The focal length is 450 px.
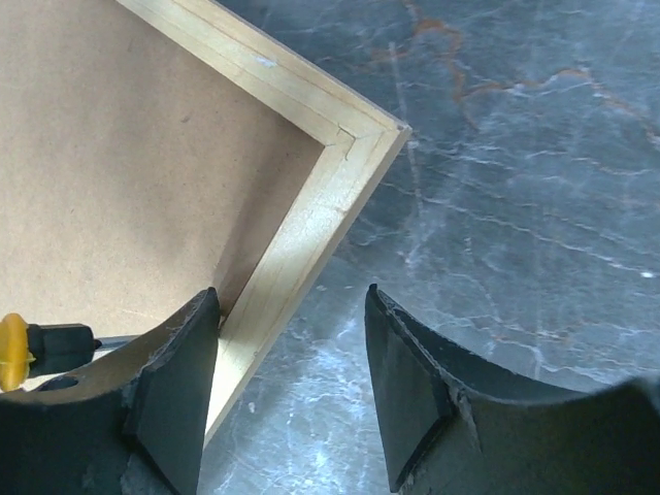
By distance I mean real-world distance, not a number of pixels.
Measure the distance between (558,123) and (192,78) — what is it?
0.131m

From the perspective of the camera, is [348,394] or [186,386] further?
[348,394]

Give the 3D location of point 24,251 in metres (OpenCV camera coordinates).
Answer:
(-0.144, 0.002, 0.198)

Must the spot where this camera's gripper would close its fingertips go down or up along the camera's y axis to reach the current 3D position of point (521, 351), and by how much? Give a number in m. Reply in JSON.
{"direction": "down", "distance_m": 0.022}

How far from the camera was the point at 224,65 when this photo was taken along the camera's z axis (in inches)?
6.33

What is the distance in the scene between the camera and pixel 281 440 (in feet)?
0.706

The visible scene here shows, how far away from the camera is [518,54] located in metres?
0.150

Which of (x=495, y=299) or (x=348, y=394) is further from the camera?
(x=348, y=394)

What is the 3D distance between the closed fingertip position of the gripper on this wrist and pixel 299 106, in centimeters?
6.5

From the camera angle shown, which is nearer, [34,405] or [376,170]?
[34,405]

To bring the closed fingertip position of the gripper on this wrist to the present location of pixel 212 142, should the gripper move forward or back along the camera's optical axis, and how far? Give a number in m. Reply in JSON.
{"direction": "forward", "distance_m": 0.021}

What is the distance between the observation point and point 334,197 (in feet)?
0.478

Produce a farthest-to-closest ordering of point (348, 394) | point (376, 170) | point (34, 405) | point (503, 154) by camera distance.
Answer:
1. point (348, 394)
2. point (503, 154)
3. point (376, 170)
4. point (34, 405)

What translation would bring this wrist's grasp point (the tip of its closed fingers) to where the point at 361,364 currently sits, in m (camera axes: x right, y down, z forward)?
(0.026, 0.033, 0.044)

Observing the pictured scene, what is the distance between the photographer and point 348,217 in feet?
0.472

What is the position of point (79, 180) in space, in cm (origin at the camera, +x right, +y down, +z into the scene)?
(-10.9, -2.9, 18.6)

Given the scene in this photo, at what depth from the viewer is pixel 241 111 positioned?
165mm

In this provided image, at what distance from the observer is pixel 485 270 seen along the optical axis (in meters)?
0.170

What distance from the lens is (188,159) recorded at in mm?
174

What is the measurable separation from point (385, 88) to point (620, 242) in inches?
3.77

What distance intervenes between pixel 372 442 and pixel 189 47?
18.3 cm

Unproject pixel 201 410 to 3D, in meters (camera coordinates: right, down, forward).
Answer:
(-0.034, 0.043, 0.114)

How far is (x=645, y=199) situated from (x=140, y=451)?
0.532 feet

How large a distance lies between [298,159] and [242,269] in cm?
4.9

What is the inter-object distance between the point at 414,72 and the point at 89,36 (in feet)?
0.430

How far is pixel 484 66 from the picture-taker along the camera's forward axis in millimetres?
153

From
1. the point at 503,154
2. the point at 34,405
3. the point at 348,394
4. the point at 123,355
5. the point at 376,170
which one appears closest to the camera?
the point at 34,405
